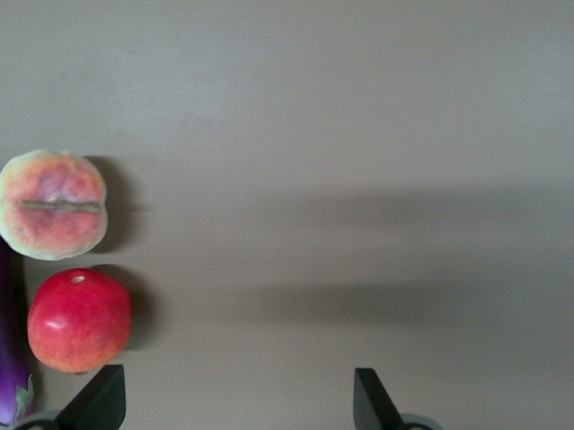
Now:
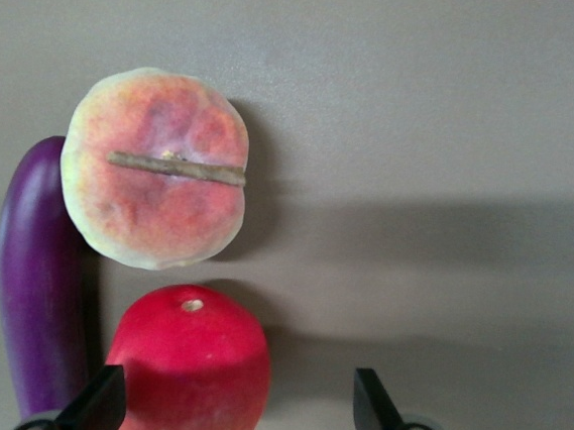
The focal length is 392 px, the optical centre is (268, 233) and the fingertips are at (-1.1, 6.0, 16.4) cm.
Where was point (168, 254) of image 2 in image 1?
[58, 251]
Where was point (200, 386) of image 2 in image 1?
[81, 320]
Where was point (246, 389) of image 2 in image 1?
[110, 322]
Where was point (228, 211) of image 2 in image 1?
[91, 226]
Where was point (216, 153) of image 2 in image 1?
[82, 196]
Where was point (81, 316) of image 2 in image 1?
[12, 293]
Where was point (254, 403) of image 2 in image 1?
[117, 330]
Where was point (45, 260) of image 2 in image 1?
out of view
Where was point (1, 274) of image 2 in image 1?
out of view
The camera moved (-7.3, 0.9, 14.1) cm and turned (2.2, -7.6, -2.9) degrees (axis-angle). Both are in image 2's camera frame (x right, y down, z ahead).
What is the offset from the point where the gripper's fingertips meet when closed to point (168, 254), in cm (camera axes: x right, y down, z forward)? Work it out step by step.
Same point in image 1: (58, 251)
Lens distortion: too large to triangulate
Depth ≈ 14.8 cm
Right of the camera = (x - centre x) · depth / focal length = (168 - 268) · 14.8 / 392 = -3.8 cm
Down from the camera = (y - centre y) · depth / focal length = (254 - 233) · 14.8 / 392 = 0.8 cm
From the fingertips = (right, down, depth) - fingertips = (-3.8, 0.8, 14.8) - (-1.1, 6.0, 16.4) = (-2.7, -5.2, -1.6) cm
If I closed now, would that point be between the fingertips? no
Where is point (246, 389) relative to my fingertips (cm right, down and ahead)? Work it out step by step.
Same point in image 1: (110, 322)
Lens distortion: small
Corrected for the turn = (110, 322) rotated by (-2.2, 7.6, 2.9) degrees = (162, 327)
Shift in x = 162 - 246 = -84 px
Pixels from centre = 162 - 268 = -106 px
Depth = (focal length · move right - pixels from centre · move ahead) / shift = (392 · (-7.3) - (-106) · 14.1) / (-84) = (-2861.6 - (-1494.6)) / (-84) = -1367 / (-84) = 16.3 cm
Right of the camera = (x - centre x) · depth / focal length = (246 - 268) · 16.3 / 392 = -0.9 cm
Down from the camera = (y - centre y) · depth / focal length = (389 - 233) · 16.3 / 392 = 6.5 cm
From the fingertips = (right, down, depth) - fingertips = (-0.9, 6.5, 16.3) - (-1.1, 6.0, 16.4) = (0.2, 0.5, -0.1) cm
If I closed now, would that point be between the fingertips? yes
